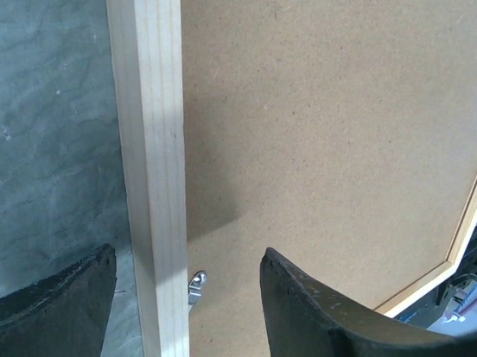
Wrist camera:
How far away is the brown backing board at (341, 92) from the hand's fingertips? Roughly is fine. About 11 cm.
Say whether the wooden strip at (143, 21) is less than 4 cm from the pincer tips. No.
